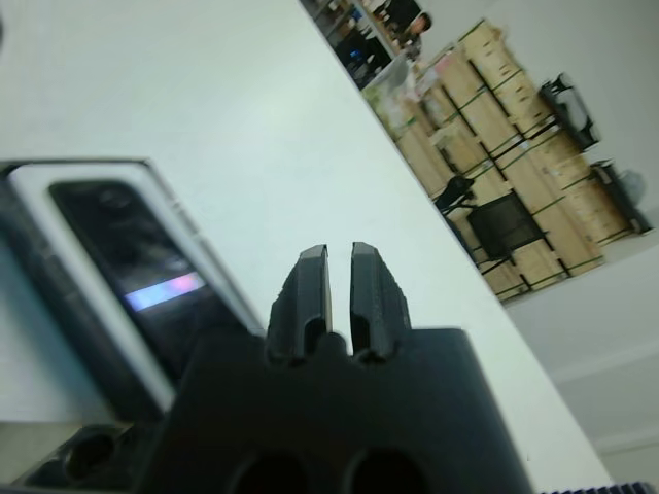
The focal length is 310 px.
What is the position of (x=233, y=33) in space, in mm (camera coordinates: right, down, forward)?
(-106, -228, 300)

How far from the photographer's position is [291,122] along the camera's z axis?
11.63 inches

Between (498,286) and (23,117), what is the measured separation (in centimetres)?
281.8

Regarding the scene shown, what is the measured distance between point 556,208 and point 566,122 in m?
0.67

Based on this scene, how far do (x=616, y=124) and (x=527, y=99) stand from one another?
66.4cm

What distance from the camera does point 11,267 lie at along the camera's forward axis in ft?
0.29

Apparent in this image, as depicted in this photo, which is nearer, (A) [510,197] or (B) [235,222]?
(B) [235,222]

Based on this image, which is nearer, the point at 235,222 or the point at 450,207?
the point at 235,222

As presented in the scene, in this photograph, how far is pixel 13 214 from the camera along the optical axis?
0.08 meters

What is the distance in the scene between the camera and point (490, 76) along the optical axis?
2.52 m

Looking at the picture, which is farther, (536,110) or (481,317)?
(536,110)

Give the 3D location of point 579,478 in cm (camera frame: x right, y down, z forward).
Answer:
(33.1, 29.6, 41.1)

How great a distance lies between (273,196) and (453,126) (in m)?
2.92

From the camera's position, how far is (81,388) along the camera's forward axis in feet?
0.29

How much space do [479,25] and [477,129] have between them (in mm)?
830

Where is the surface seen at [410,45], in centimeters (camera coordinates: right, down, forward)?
(72.3, -225.7, 314.1)

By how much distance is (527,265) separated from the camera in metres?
2.41

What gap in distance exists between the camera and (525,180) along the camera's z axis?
2325 millimetres

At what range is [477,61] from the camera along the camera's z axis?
254.1cm

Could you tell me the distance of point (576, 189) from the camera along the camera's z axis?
2.40 meters

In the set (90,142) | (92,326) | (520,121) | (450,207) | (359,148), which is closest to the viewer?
(92,326)

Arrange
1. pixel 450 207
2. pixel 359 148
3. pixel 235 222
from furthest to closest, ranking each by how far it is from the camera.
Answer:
pixel 450 207 > pixel 359 148 > pixel 235 222

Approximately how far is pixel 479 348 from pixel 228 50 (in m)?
0.41
